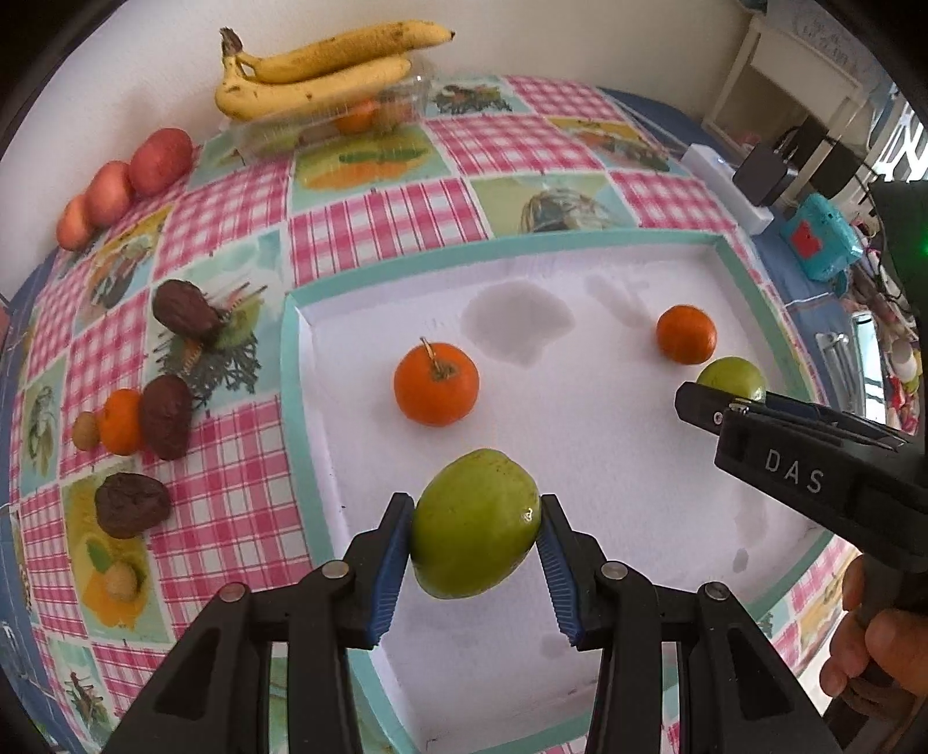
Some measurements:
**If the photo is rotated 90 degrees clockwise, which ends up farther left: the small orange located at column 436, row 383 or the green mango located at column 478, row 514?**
the green mango

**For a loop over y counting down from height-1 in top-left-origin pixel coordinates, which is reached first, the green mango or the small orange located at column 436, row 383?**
the green mango

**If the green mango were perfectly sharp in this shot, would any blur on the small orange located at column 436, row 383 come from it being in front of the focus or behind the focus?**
behind the focus

